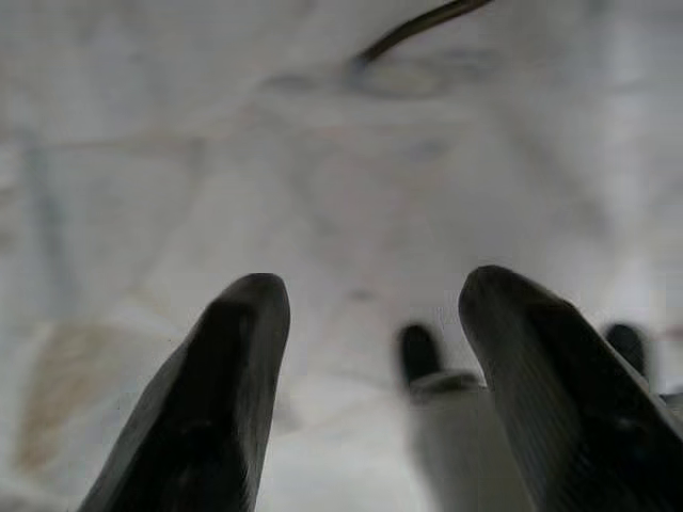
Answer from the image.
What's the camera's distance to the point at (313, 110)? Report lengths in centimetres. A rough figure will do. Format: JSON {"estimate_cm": 79}
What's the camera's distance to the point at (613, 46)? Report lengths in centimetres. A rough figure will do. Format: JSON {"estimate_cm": 80}
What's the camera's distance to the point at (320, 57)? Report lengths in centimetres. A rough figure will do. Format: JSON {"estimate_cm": 80}
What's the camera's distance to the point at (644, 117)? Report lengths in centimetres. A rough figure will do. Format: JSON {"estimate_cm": 79}
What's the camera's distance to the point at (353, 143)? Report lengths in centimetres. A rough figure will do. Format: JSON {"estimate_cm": 79}
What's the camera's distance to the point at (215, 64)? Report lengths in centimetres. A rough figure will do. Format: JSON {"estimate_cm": 81}
